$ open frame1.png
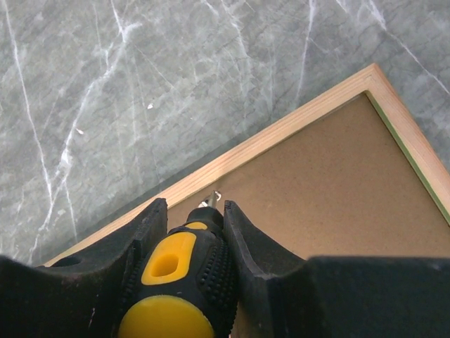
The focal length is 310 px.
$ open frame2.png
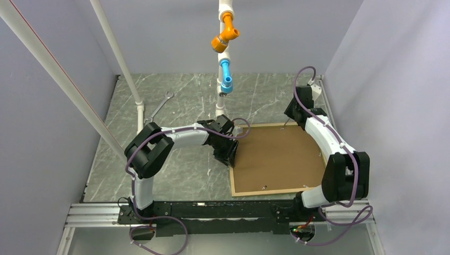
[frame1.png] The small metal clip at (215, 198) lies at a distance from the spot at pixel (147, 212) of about six inches.
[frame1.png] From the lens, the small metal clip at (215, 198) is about eleven inches away.
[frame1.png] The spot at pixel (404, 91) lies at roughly ten inches from the camera.
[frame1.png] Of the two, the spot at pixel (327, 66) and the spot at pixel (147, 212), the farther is the spot at pixel (327, 66).
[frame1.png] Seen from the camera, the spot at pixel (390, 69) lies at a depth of ten inches.
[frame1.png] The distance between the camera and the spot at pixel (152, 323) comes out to three inches.
